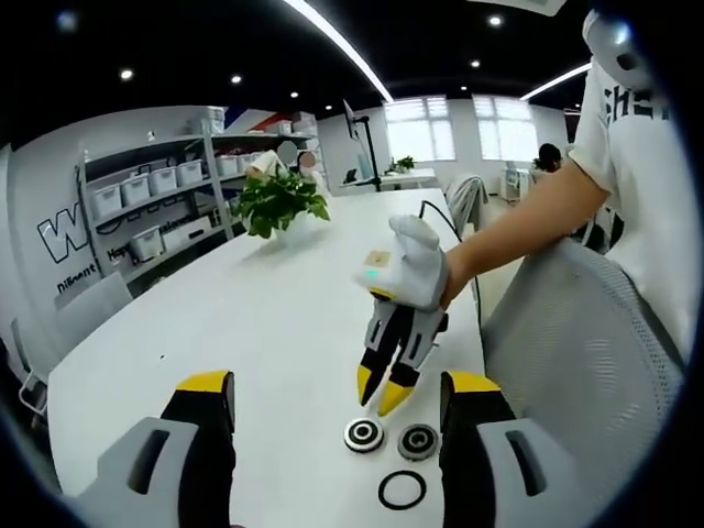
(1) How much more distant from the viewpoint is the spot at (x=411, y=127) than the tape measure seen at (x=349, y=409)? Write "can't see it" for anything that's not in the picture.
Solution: can't see it
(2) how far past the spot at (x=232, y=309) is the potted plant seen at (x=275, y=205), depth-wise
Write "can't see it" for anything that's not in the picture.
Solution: 27.7 cm
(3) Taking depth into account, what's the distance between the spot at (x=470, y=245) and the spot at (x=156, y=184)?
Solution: 230.9 cm
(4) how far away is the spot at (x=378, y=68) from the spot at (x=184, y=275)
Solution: 465.4 cm
